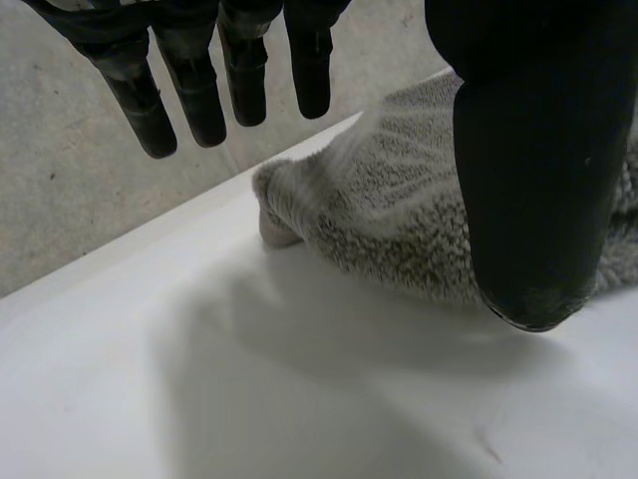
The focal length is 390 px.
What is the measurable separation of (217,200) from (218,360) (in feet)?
0.953

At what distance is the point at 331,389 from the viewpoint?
8.63 inches

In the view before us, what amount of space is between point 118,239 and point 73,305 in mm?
148

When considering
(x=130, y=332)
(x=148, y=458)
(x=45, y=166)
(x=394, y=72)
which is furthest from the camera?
(x=394, y=72)

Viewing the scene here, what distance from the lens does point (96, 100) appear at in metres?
0.476

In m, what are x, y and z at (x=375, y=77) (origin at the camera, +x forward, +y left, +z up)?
(0.689, -0.098, 0.292)

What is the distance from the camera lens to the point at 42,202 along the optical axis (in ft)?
1.518

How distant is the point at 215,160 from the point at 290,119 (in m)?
0.138

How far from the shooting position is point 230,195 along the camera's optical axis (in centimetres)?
51.2

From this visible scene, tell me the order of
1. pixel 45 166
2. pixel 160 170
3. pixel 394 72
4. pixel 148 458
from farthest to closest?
pixel 394 72
pixel 160 170
pixel 45 166
pixel 148 458

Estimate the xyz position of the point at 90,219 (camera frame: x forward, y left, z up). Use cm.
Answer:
(49.1, 29.1, 3.0)

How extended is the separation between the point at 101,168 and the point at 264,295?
0.324m

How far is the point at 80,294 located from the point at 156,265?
3.11 inches

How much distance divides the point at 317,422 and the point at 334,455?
0.067 feet

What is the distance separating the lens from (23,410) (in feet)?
0.881

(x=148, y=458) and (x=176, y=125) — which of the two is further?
(x=176, y=125)

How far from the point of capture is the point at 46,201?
18.30 inches

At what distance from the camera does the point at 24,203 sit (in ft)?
1.488

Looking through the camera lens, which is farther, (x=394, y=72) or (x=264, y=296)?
(x=394, y=72)

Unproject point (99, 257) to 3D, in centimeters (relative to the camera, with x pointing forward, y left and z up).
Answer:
(46.2, 26.2, -1.8)

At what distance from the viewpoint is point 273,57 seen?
587 mm

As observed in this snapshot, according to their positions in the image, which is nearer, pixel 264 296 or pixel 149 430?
pixel 149 430

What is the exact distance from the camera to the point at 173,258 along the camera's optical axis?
40.1cm
